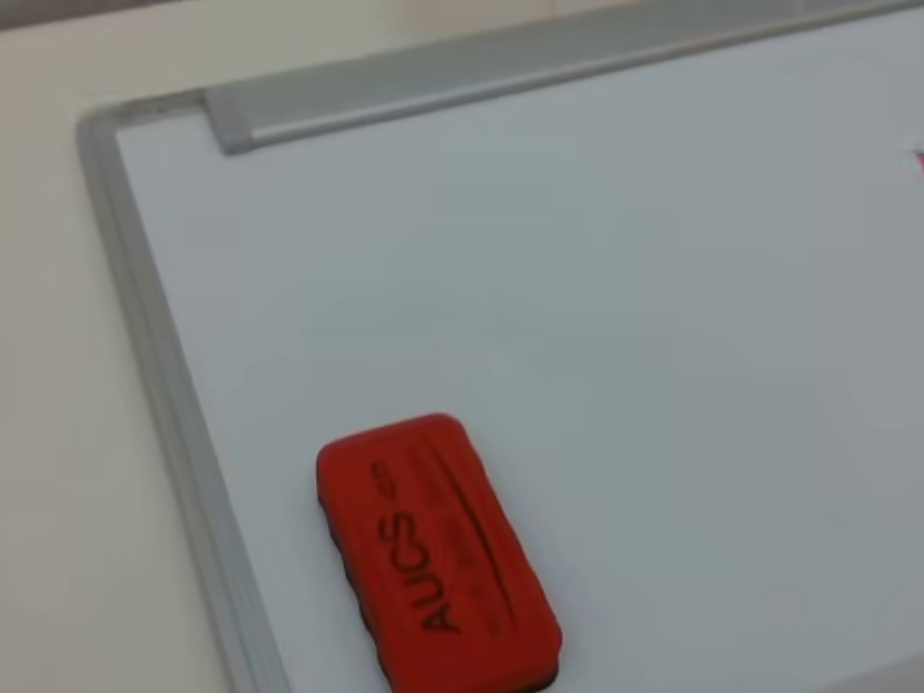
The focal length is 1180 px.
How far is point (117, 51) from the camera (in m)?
0.581
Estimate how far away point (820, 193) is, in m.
0.528
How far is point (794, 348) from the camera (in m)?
0.473
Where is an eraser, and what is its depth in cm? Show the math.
Pixel: (459, 618)
Endpoints: (358, 595), (514, 536)
Size in the image = √((514 − 358)² + (595 − 536)²) = 167 px
True size ≈ 5.6 cm
Distance = focal length × true size ÷ size in the image = 1180 × 5.6 ÷ 167 = 39.6 cm
